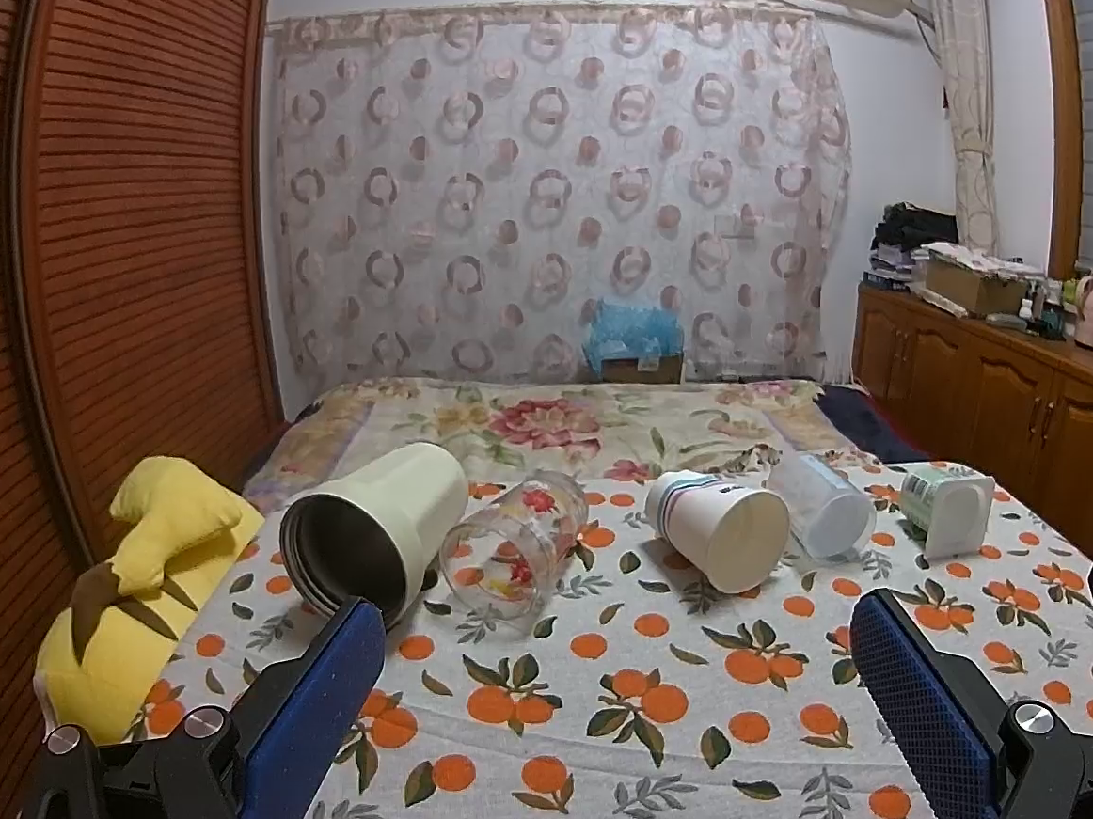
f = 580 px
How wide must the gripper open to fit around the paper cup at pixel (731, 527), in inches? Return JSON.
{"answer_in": 2.4}
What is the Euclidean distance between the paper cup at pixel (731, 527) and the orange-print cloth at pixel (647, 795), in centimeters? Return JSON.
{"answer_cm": 17.0}
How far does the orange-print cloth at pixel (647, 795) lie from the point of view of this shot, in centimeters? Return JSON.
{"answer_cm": 22.2}
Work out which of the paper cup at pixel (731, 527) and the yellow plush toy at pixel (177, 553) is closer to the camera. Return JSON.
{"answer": "paper cup"}
